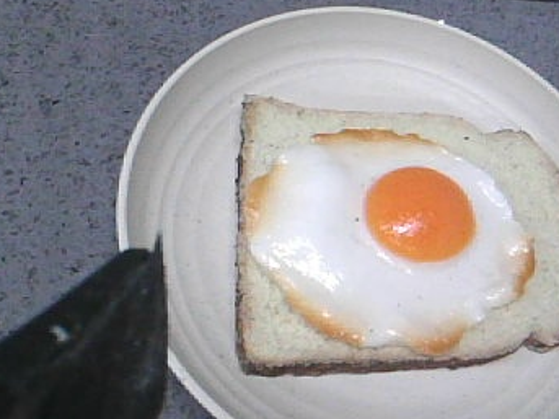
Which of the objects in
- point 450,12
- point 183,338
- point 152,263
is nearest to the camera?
point 152,263

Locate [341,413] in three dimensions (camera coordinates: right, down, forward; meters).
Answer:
(0.021, 0.068, 0.279)

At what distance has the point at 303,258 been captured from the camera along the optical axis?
0.28m

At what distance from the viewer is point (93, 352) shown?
89mm

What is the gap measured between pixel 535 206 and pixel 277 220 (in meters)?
0.11

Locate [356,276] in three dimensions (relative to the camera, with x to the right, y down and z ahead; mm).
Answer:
(26, 23, 280)

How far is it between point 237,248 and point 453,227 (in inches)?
3.10

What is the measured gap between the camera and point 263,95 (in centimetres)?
33.7

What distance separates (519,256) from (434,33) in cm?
11.2

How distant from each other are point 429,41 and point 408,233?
0.11 m

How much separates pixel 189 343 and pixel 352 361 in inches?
2.11

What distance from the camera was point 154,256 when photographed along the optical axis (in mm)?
107

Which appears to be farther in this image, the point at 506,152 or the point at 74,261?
the point at 506,152

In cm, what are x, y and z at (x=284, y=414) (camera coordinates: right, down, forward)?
(0.2, 6.6, 27.3)

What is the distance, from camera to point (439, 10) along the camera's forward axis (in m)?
0.39

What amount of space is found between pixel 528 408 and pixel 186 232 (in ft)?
0.45

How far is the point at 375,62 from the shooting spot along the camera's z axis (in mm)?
354

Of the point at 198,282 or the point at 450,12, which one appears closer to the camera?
the point at 198,282

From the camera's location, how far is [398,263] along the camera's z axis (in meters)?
0.28

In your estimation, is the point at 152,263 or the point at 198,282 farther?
the point at 198,282

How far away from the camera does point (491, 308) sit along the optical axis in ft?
0.94

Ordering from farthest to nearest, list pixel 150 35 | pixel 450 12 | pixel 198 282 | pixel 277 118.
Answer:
pixel 450 12 > pixel 150 35 > pixel 277 118 > pixel 198 282

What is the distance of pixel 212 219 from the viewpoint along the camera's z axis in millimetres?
308
